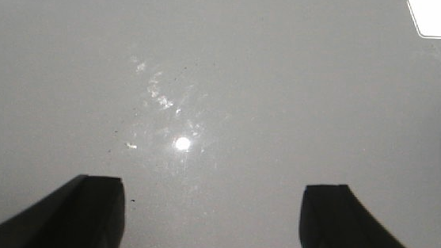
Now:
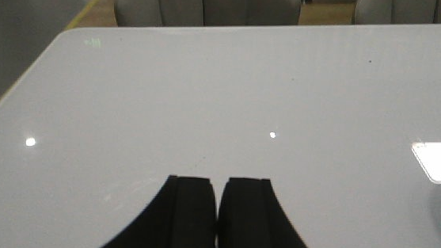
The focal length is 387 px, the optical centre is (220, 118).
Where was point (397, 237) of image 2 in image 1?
[405, 180]
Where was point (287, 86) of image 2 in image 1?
out of view
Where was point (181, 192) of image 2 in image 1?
on the gripper
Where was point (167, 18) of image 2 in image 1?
out of view
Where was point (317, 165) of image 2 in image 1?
[322, 82]
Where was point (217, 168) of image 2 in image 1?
[202, 84]
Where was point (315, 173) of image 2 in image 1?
[319, 93]
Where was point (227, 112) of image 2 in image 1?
[216, 1]
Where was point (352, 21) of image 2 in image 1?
out of view
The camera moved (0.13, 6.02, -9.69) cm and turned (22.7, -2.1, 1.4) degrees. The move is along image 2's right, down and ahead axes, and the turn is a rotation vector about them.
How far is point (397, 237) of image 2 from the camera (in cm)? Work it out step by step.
Match in image 1: (405, 180)
Lens distortion: small
Without the rotation = (405, 180) rotated by (-22.7, 2.1, -1.4) degrees = (458, 355)
Parallax in y = 355 - 237 = 118 px
Pixels from centre = 355 - 118 = 237 px
Depth = (focal length * move down - pixels from centre * move ahead) / parallax = (387 * 6.02 - 237 * (-9.69)) / 118 = (2329.74 - (-2296.53)) / 118 = 4626.27 / 118 = 39.2 cm
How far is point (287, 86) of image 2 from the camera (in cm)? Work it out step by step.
Match in image 1: out of view, so can't triangulate
Estimated depth ~ 64.4 cm
